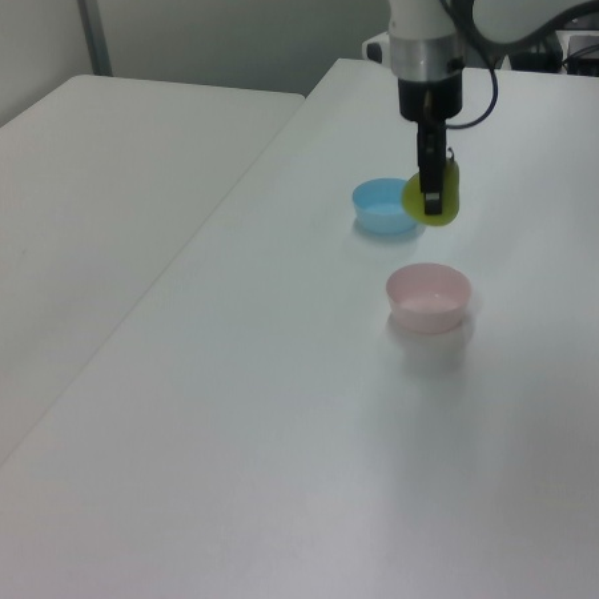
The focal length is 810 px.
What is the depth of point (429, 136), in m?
0.952
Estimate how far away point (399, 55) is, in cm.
90.4
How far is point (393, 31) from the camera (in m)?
0.898
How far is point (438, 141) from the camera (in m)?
0.951
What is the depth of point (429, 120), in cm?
93.9
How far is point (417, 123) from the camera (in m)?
0.946
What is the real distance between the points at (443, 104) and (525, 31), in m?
0.171
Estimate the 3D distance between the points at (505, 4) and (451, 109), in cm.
19.4
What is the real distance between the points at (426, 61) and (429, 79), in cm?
2.1
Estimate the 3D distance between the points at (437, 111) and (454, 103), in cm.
2.3
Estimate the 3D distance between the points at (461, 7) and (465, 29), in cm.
2.3
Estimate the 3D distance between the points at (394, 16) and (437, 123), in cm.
13.1
